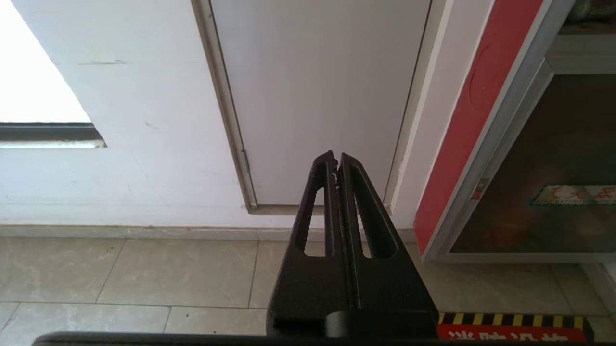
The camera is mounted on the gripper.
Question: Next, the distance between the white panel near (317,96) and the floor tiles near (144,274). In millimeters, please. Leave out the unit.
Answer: 973

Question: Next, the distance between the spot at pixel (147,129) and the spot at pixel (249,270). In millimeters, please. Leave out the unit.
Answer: 633

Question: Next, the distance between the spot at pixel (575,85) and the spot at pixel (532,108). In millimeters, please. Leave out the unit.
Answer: 79

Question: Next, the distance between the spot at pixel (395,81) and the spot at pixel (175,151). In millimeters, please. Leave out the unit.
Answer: 686

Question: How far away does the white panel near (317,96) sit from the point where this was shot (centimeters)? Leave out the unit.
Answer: 86.1

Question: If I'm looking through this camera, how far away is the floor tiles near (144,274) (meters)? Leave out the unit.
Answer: 1.211

